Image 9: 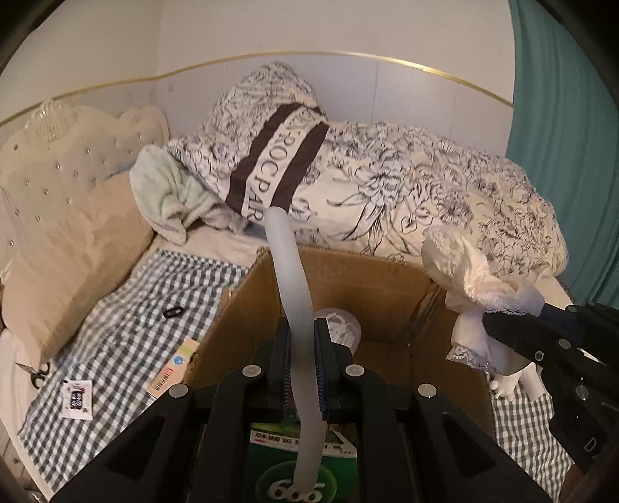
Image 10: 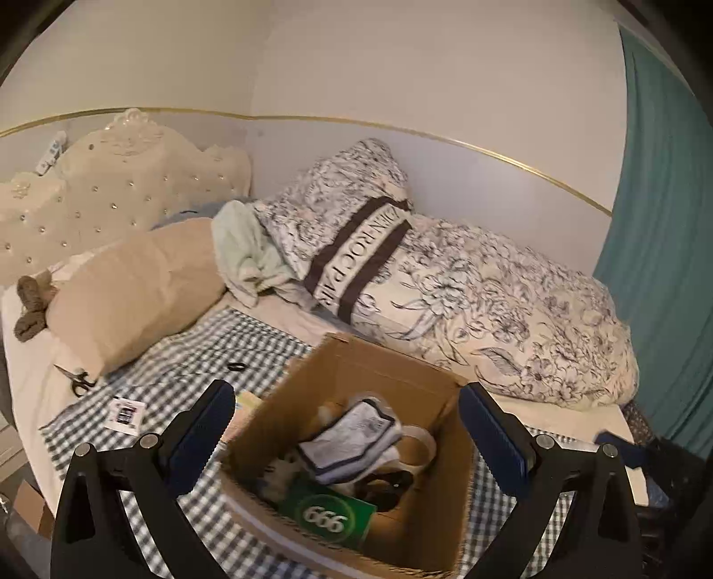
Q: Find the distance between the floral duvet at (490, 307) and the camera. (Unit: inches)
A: Around 21.4 inches
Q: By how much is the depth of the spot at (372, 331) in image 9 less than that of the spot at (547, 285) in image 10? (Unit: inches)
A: 13.6 inches
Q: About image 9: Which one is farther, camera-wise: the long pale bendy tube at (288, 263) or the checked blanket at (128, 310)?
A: The checked blanket
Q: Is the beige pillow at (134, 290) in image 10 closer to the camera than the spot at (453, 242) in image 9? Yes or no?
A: No
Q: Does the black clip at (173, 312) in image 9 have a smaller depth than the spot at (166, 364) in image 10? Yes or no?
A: Yes
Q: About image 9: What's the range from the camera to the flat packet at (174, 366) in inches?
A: Around 10.3 inches
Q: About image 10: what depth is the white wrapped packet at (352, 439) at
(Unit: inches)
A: Around 11.1 inches
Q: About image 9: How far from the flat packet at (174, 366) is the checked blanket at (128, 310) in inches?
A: Around 6.8 inches
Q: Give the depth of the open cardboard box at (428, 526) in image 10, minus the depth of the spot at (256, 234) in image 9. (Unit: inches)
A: -12.9 inches
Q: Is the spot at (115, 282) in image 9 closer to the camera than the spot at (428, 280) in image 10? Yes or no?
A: Yes
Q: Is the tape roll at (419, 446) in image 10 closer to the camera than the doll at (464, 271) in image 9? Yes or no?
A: No
